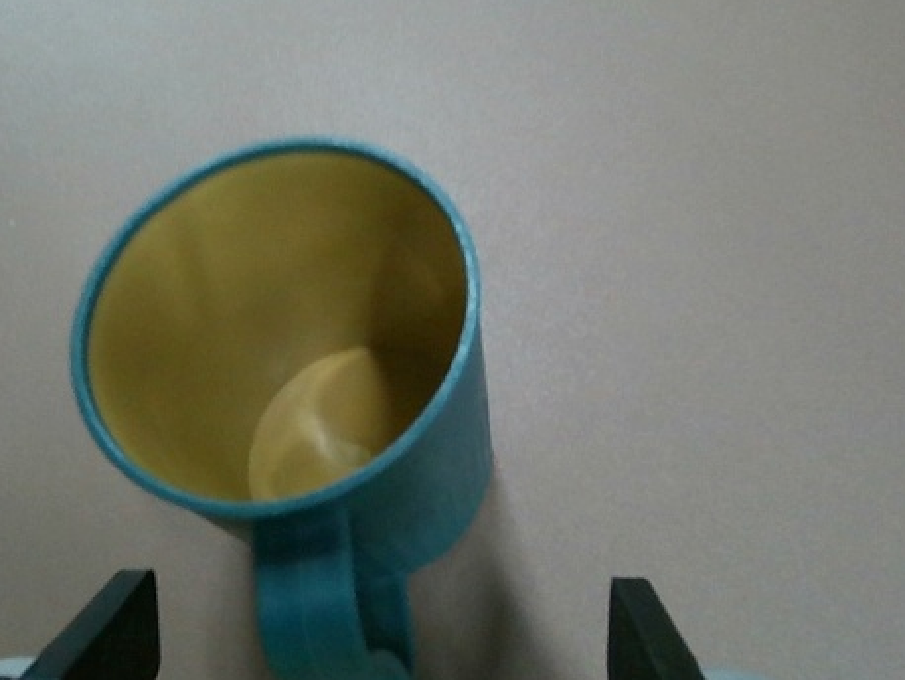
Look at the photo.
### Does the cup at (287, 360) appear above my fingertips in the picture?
Yes.

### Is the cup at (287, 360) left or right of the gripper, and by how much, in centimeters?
Roughly 3.4 cm to the left for the cup at (287, 360).

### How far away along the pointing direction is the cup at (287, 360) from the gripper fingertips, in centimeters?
7.3 cm along the approach axis.

